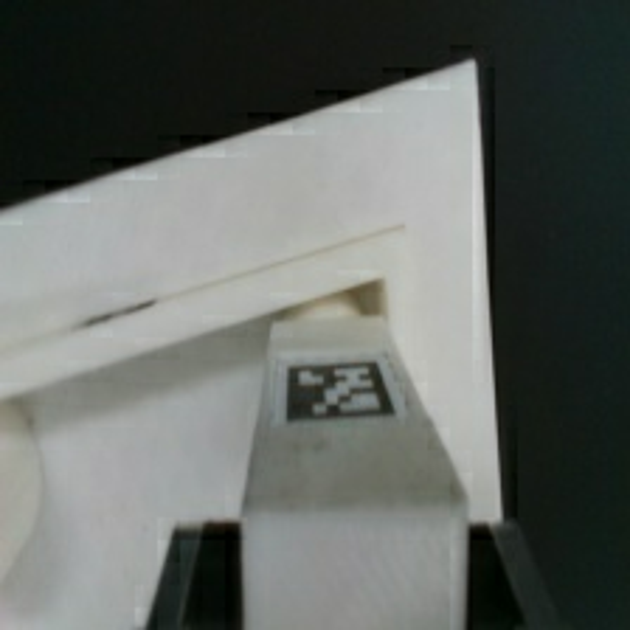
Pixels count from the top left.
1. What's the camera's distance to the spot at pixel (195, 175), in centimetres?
11.9 cm.
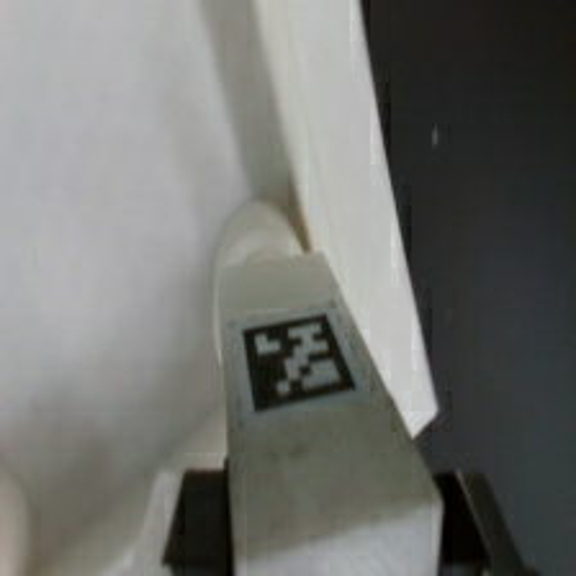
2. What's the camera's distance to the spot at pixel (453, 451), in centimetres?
18.5 cm.
